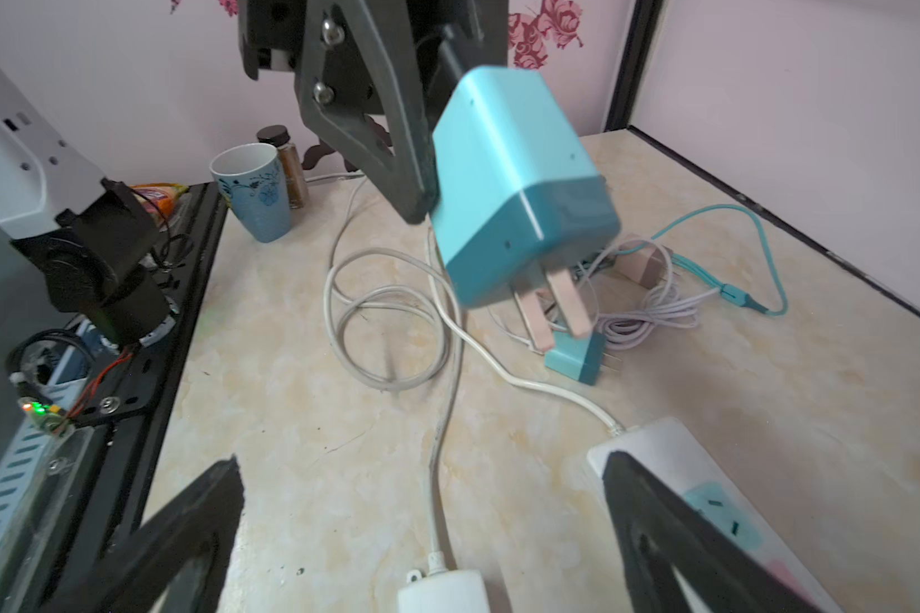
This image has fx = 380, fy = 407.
**Tell me whether the small power strip at <661, 444> or the plug at <523, 214> is closer to the end effector's fingertips.**
plug

